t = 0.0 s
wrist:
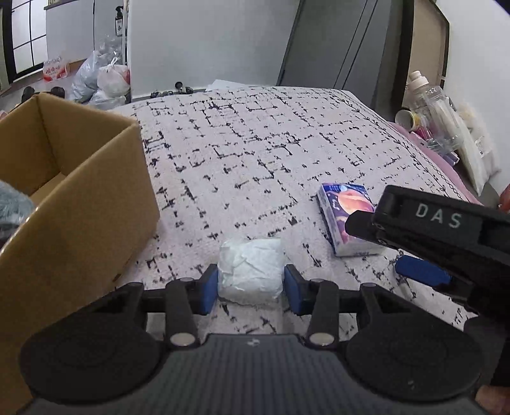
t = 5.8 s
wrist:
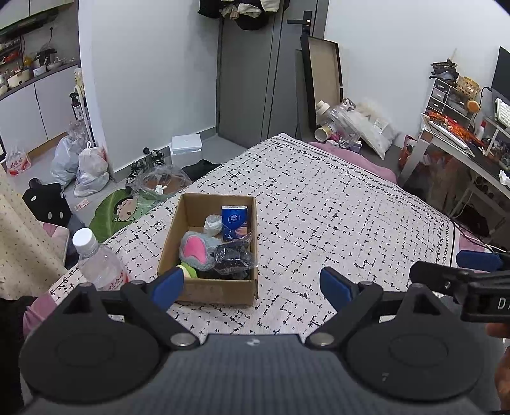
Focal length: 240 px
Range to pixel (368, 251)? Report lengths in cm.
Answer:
about 47.9 cm
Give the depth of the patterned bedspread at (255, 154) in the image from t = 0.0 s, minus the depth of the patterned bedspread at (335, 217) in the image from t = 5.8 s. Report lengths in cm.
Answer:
-31.9 cm
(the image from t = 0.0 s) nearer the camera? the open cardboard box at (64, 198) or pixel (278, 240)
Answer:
the open cardboard box at (64, 198)
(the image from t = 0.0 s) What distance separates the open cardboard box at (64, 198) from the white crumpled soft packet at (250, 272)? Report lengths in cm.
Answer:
about 10.3 cm
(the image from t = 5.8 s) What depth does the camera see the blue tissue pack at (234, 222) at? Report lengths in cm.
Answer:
about 46.9 cm
